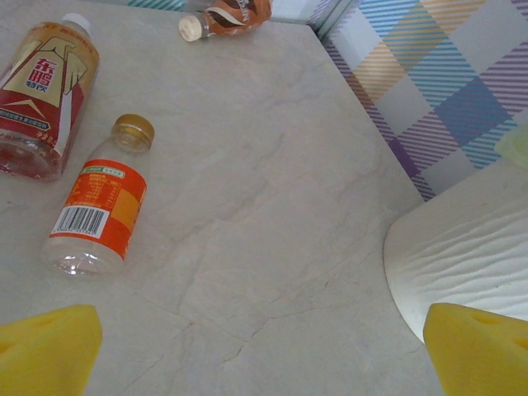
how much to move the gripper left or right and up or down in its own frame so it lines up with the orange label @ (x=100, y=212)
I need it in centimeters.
12.2 cm left; 4.5 cm down
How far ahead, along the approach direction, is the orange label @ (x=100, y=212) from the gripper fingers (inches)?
5.9 in
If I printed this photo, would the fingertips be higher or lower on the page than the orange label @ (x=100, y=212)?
lower
